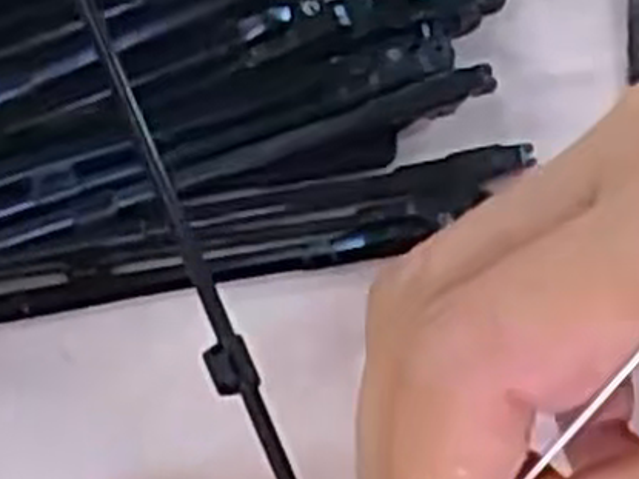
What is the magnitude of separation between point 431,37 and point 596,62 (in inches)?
1.51

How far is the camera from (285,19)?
0.836ft

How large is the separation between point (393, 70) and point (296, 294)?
5.1 centimetres

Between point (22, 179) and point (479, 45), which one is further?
point (479, 45)

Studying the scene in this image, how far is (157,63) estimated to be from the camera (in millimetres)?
252

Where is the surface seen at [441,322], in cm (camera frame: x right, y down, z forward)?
(1.7, 1.1, 16.5)

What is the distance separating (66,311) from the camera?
0.248m

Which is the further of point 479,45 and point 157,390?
point 479,45

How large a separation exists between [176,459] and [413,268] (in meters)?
0.078

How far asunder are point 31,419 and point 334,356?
0.062m

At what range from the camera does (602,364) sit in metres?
0.159

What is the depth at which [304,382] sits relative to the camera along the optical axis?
23.5 centimetres

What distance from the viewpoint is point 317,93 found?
0.825 ft

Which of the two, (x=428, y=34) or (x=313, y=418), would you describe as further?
(x=428, y=34)

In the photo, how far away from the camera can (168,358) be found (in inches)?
9.46

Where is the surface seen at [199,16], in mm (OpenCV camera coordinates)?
(-25, -46, 252)

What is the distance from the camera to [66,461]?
235 millimetres

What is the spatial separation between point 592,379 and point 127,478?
0.351ft

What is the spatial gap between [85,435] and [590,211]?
0.117m

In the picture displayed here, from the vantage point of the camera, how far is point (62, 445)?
0.776 ft

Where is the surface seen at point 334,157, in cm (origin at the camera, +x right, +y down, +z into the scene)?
(0.3, -1.7, 25.8)
